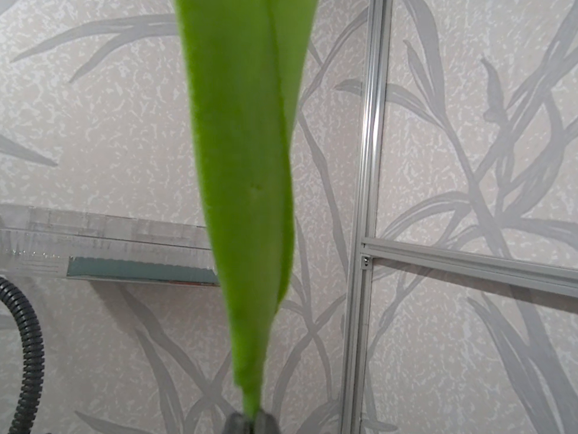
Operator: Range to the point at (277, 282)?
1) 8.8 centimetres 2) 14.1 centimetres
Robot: 1
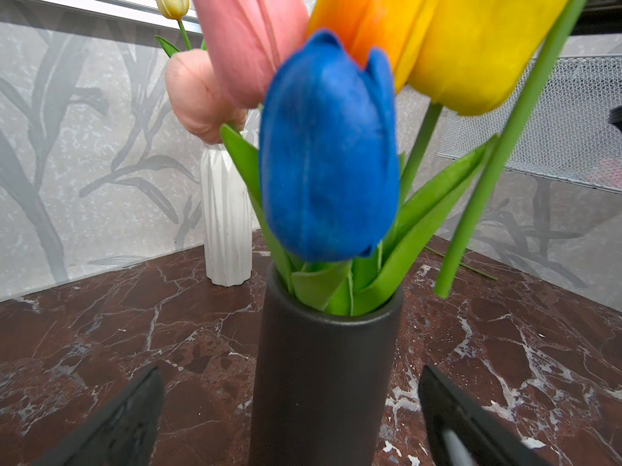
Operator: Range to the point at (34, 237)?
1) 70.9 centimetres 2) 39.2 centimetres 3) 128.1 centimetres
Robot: 2
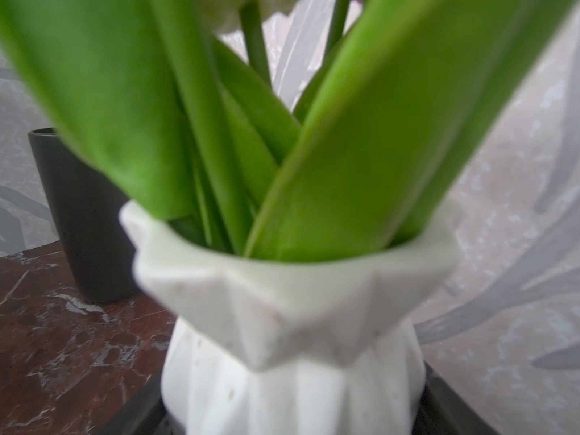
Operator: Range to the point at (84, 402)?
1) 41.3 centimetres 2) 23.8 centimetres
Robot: 2
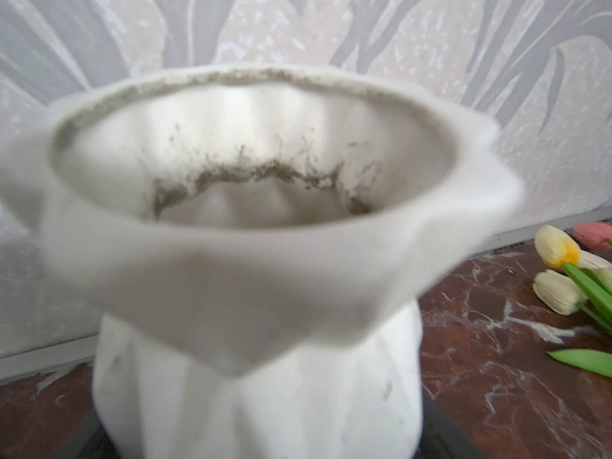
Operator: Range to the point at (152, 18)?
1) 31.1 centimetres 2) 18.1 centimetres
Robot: 2
